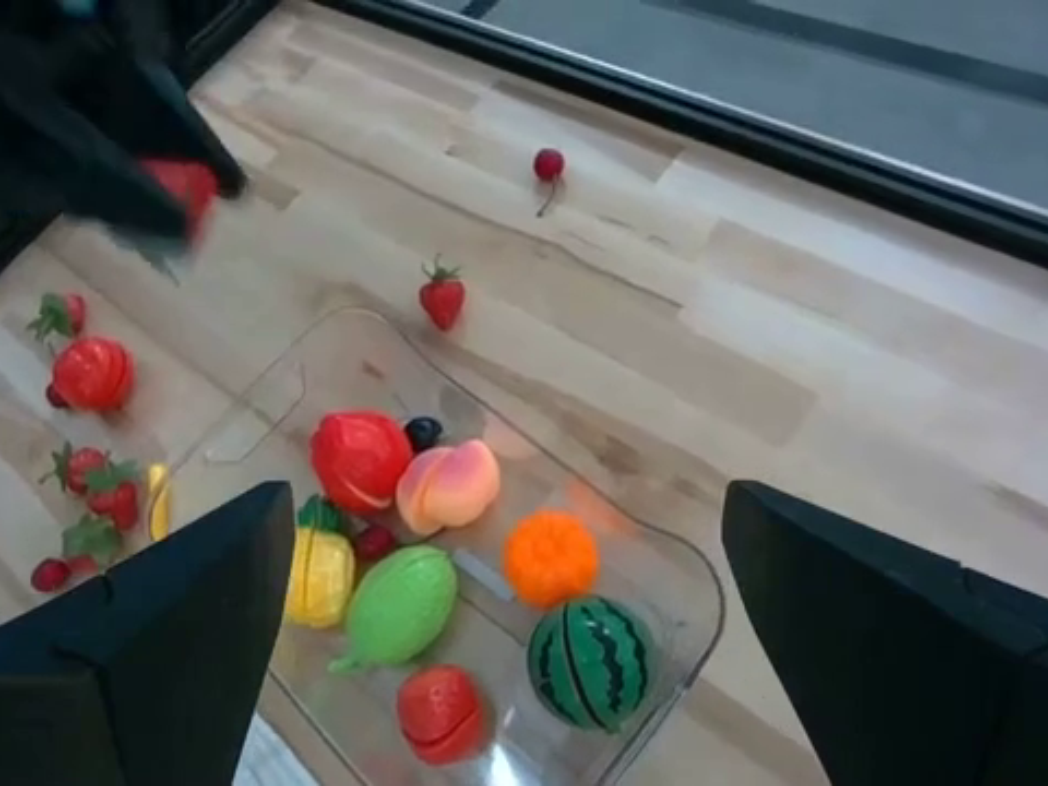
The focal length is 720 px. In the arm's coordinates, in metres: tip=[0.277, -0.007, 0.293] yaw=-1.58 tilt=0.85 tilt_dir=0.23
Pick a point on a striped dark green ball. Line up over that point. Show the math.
Striped dark green ball: pixel (590, 660)
Where the gripper would land: (625, 667)
Error right in the image ≈ -0.015 m
Error up in the image ≈ 0.004 m
Image right, in the arm's axes = (cos(yaw), sin(yaw)) = (cos(-1.58), sin(-1.58)) = (-0.009, -1.000)
Image up, in the arm's axes = (-sin(yaw), cos(yaw)) = (1.000, -0.009)
Move = error right × image right + error up × image up = -0.015 × (-0.009, -1.000) + 0.004 × (1.000, -0.009) = (0.004, 0.015) m
Goal = tip + move = (0.277, -0.007) + (0.004, 0.015) = (0.281, 0.008) m
Distance to move = √(0.004² + 0.015²) = 0.016 m
Lined up to begin with (within 0.02 m)? 0.016 < 0.02, so yes
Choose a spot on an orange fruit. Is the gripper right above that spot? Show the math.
Orange fruit: pixel (546, 555)
Where the gripper would land: (625, 667)
Error right in the image ≈ -0.037 m
Error up in the image ≈ 0.058 m
Image right, in the arm's axes = (cos(yaw), sin(yaw)) = (cos(-1.58), sin(-1.58)) = (-0.009, -1.000)
Image up, in the arm's axes = (-sin(yaw), cos(yaw)) = (1.000, -0.009)
Move = error right × image right + error up × image up = -0.037 × (-0.009, -1.000) + 0.058 × (1.000, -0.009) = (0.058, 0.036) m
Goal = tip + move = (0.277, -0.007) + (0.058, 0.036) = (0.335, 0.029) m
Distance to move = √(0.058² + 0.036²) = 0.068 m
Lined up (within 0.02 m)? 0.068 ≥ 0.02, so no
